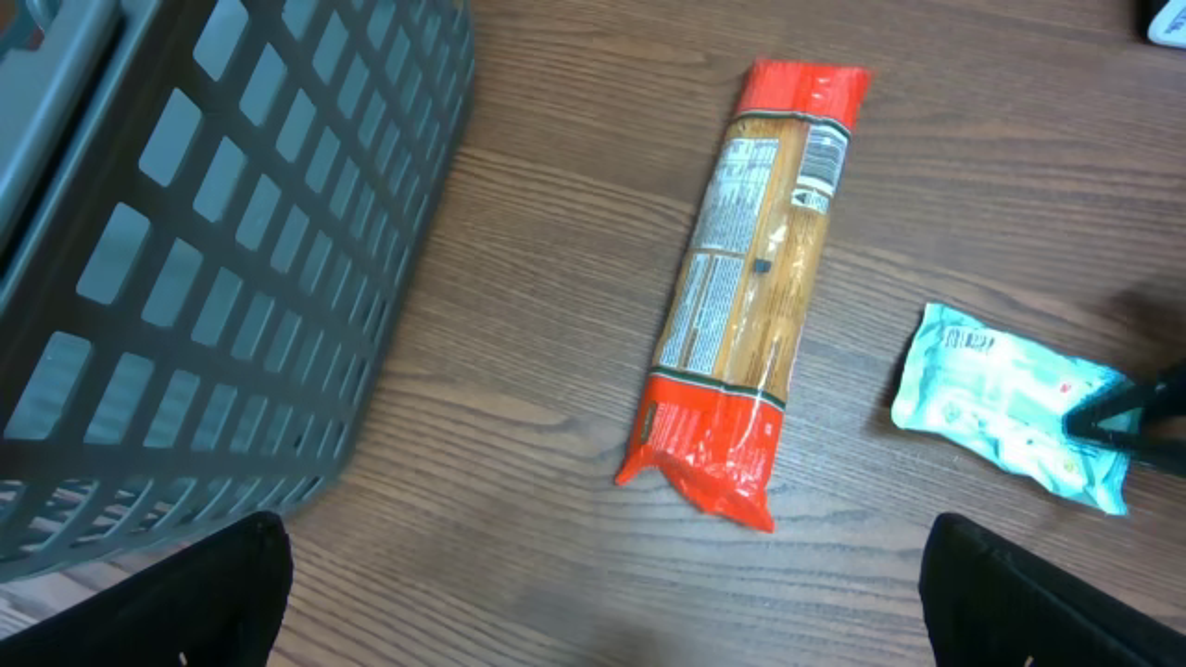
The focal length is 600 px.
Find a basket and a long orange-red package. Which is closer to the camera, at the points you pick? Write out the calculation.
Basket: pixel (232, 130), depth ≈ 18.4 cm
Long orange-red package: pixel (706, 432), depth ≈ 32.6 cm
Compare the depths: 18.4 < 32.6
Closer to the camera: basket
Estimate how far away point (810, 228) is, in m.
0.351
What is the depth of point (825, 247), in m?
0.390
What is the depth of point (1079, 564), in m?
0.329
